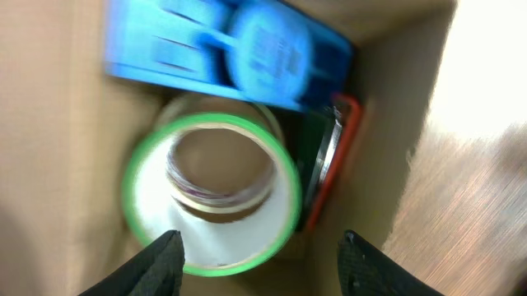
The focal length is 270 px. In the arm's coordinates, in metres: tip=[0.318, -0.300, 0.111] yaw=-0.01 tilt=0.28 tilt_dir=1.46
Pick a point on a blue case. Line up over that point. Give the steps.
Blue case: pixel (242, 49)
Spot straight below the gripper: (258, 165)
Error right in the image ≈ -0.009 m
Error up in the image ≈ 0.074 m
Image right, in the arm's axes = (cos(yaw), sin(yaw)) = (cos(-0.01), sin(-0.01)) = (1.000, -0.010)
Image up, in the arm's axes = (-sin(yaw), cos(yaw)) = (0.010, 1.000)
Move = error right * image right + error up * image up = -0.009 * (1.000, -0.010) + 0.074 * (0.010, 1.000) = (-0.008, 0.074) m
Goal = tip + move = (0.318, -0.300) + (-0.008, 0.074) = (0.310, -0.226) m
Length of the move = sqrt((-0.008)^2 + 0.074^2) = 0.074 m
Lined up before the move (within 0.02 m)? 0.074 >= 0.02, so no
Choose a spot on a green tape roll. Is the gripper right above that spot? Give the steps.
Green tape roll: pixel (229, 247)
Spot straight below the gripper: (258, 165)
Error right in the image ≈ -0.018 m
Error up in the image ≈ -0.038 m
Image right, in the arm's axes = (cos(yaw), sin(yaw)) = (cos(-0.01), sin(-0.01)) = (1.000, -0.010)
Image up, in the arm's axes = (-sin(yaw), cos(yaw)) = (0.010, 1.000)
Move = error right * image right + error up * image up = -0.018 * (1.000, -0.010) + (-0.038) * (0.010, 1.000) = (-0.018, -0.038) m
Goal = tip + move = (0.318, -0.300) + (-0.018, -0.038) = (0.300, -0.338) m
Length of the move = sqrt((-0.018)^2 + (-0.038)^2) = 0.042 m
Lined up (within 0.02 m)? 0.042 >= 0.02, so no
